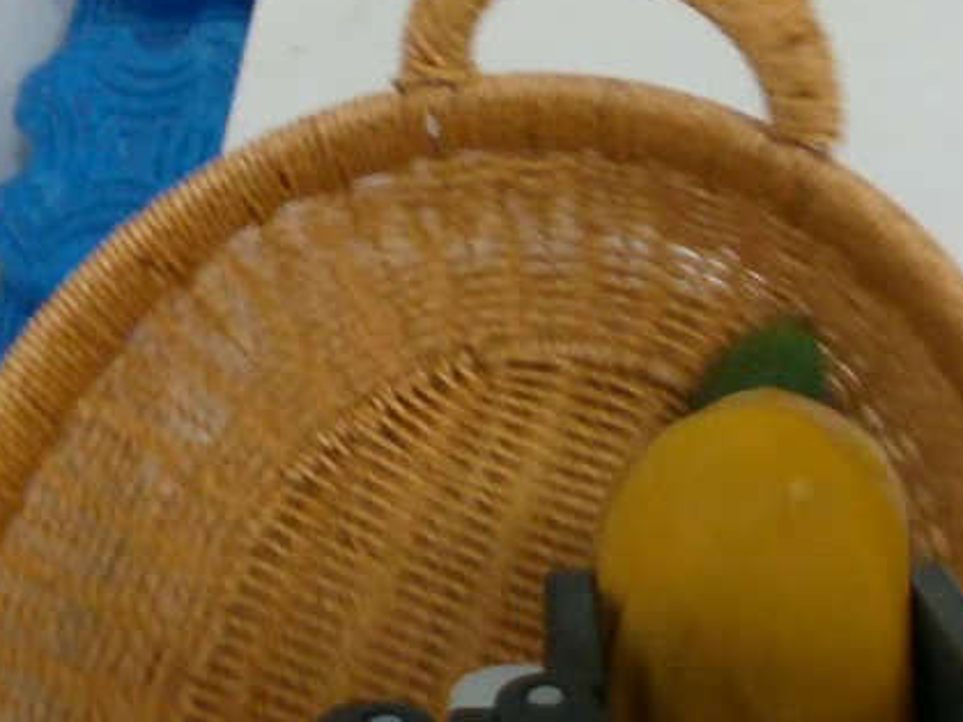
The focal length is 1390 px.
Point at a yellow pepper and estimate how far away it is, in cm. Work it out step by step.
Location: (761, 621)
Opposite edges: (599, 590), (909, 583)
Span in pixels = √((909 − 599)² + (590 − 583)²) = 310 px
Physical span ≈ 4.0 cm
Depth = focal length × physical span / span in pixels = 1390 × 4.0 / 310 = 17.9 cm
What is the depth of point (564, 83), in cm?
33.7
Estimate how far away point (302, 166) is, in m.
0.36
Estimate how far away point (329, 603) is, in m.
0.39
